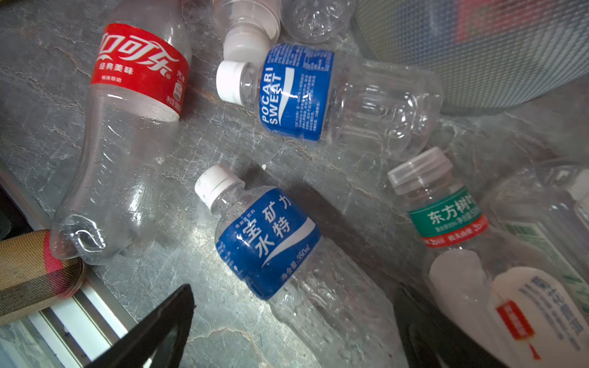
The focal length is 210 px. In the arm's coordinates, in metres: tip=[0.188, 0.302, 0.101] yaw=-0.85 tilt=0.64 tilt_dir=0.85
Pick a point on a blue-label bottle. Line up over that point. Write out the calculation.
Blue-label bottle: pixel (271, 242)
Spot straight below the gripper: (293, 277)
Error right in the picture: about -0.013 m
Error up in the picture: about 0.019 m
Picture right, in the arm's axes = (cos(yaw), sin(yaw)) = (cos(-0.85), sin(-0.85)) = (0.660, -0.751)
Picture up, in the arm's axes = (-sin(yaw), cos(yaw)) = (0.751, 0.660)
Move = error right * picture right + error up * picture up = -0.013 * (0.660, -0.751) + 0.019 * (0.751, 0.660) = (0.006, 0.022) m
New position = tip + move = (0.188, 0.302) + (0.006, 0.022) = (0.194, 0.324) m
Length of the move = sqrt(0.006^2 + 0.022^2) = 0.023 m
Lined up before the move (within 0.02 m)? 0.023 >= 0.02, so no
